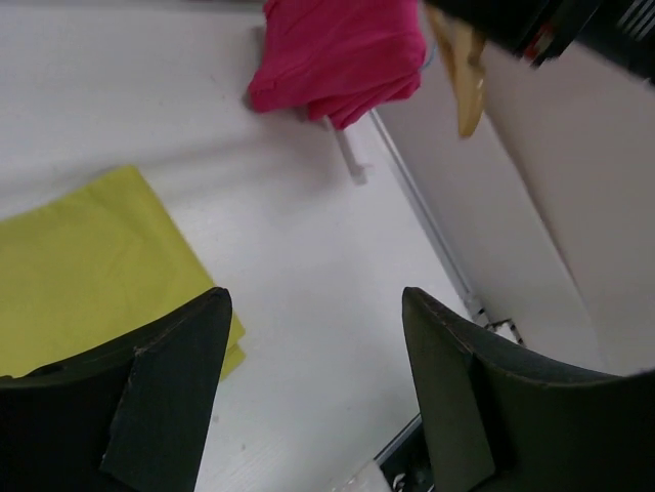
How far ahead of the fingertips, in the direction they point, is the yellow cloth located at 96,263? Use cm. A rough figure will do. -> 17
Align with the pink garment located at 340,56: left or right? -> right
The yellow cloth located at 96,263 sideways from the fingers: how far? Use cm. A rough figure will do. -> left: 24
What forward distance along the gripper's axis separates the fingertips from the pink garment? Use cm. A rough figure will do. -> 41
